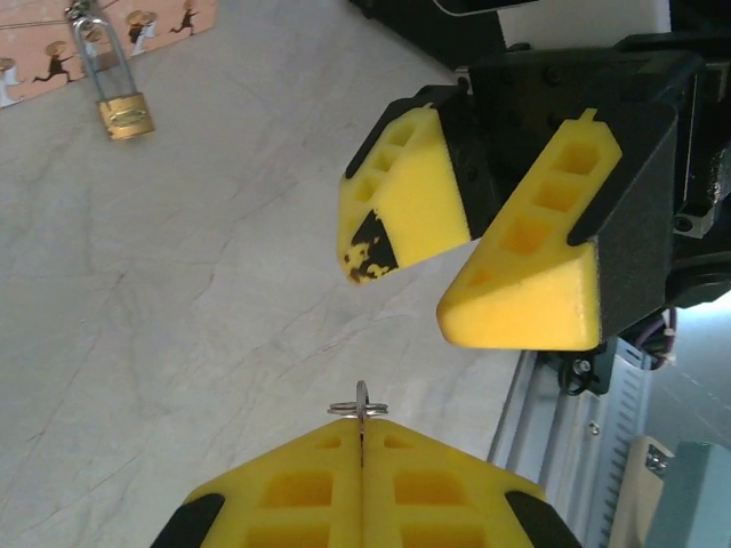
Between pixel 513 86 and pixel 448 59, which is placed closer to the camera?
pixel 513 86

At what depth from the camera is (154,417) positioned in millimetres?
258

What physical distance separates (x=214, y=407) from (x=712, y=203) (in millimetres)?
259

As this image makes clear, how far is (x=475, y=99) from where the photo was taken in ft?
0.530

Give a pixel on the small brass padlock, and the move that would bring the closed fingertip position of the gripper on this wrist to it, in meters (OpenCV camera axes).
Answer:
(127, 114), offset (-0.157, -0.143, 0.206)

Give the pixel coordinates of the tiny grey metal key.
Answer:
[360,404]

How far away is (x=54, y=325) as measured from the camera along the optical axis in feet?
0.838

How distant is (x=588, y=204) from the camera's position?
10.0 cm

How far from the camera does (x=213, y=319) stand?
290mm

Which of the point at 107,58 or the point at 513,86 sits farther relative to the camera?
the point at 107,58

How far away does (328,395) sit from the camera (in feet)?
0.985

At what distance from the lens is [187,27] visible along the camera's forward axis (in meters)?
0.354

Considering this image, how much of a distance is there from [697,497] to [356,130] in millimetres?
376

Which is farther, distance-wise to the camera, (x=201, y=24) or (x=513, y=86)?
(x=201, y=24)

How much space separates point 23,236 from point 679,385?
1.808ft

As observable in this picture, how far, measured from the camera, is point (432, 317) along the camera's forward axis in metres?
0.353

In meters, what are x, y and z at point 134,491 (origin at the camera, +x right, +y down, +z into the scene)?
(-0.122, 0.118, 0.241)

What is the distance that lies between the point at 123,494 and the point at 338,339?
15.5 centimetres

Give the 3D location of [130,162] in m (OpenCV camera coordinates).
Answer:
(-0.158, -0.078, 0.307)
